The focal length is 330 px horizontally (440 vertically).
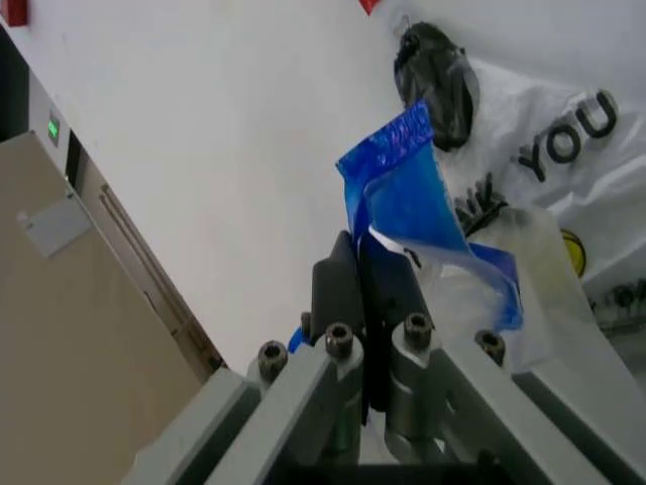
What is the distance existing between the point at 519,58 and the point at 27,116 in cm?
402.2

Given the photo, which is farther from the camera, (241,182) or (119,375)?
(119,375)

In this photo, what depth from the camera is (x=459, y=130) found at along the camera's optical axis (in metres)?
0.364

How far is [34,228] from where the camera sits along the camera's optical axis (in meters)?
1.684

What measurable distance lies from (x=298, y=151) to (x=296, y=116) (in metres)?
0.042

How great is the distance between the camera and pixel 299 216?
23.33 inches

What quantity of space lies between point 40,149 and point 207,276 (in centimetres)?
173.1

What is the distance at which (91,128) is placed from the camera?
787 millimetres

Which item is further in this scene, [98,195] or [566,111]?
[98,195]

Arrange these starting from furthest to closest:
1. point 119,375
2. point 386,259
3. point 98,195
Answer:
point 98,195
point 119,375
point 386,259

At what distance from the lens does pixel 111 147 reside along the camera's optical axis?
0.773m

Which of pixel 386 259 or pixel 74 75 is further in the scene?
pixel 74 75

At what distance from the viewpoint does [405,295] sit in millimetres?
106

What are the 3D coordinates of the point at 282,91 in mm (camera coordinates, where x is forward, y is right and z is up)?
(517, -62, 182)

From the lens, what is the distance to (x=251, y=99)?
54.9 centimetres

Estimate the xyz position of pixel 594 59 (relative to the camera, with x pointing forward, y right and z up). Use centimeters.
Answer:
(32.7, 27.5, 14.0)

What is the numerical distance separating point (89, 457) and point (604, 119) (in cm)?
205.1

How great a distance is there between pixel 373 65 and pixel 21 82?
3.710 m

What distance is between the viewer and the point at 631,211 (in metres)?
0.305

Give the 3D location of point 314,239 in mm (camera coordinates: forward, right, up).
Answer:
(595, -12, 6)

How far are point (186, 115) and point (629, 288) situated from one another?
0.679 m

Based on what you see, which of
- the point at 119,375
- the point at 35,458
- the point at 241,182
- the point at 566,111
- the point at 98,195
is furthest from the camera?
the point at 98,195

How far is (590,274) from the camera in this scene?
0.336 metres
